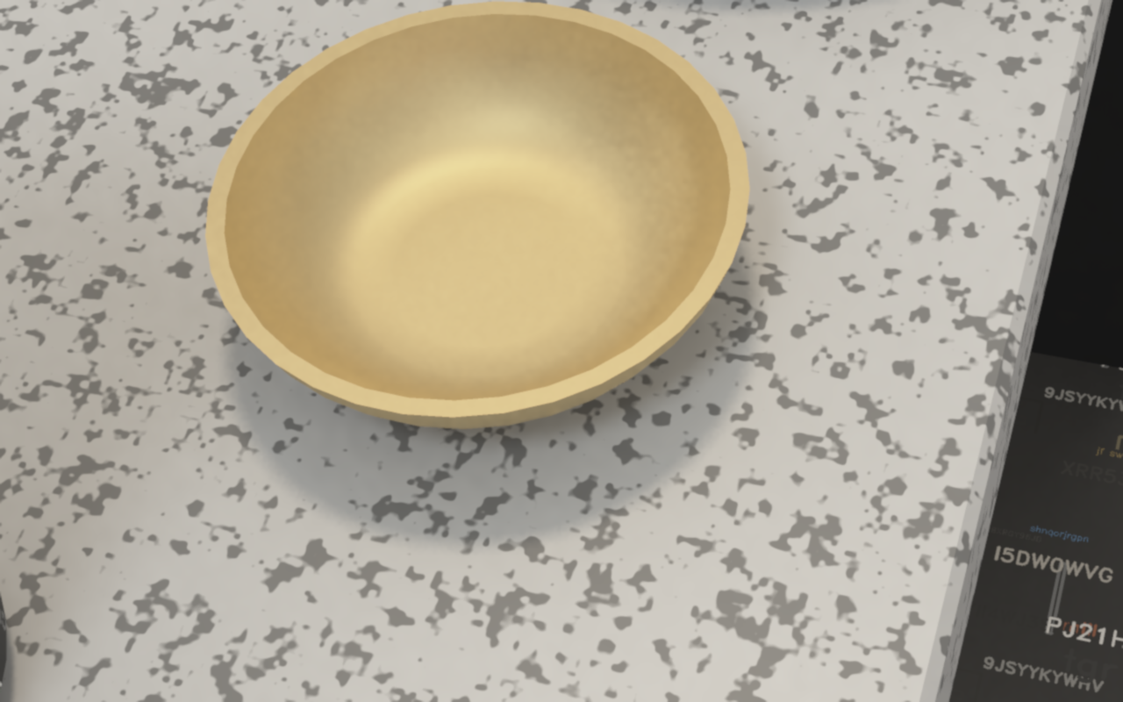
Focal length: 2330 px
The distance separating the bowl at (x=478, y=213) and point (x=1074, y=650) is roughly 859 mm.
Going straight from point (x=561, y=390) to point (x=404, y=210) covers 62 mm.
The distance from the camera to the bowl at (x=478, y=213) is 386 mm.
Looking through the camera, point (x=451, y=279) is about 378 mm away.
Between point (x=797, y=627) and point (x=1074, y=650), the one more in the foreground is point (x=797, y=627).
